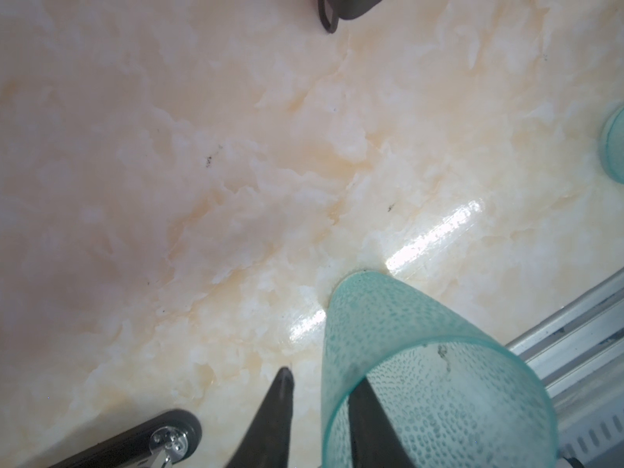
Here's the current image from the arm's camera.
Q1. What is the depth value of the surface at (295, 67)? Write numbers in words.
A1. seventeen centimetres

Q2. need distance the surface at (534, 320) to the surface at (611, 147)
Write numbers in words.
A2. thirteen centimetres

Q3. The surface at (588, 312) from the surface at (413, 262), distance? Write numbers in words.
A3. fifteen centimetres

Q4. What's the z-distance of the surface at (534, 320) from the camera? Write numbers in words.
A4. twenty centimetres

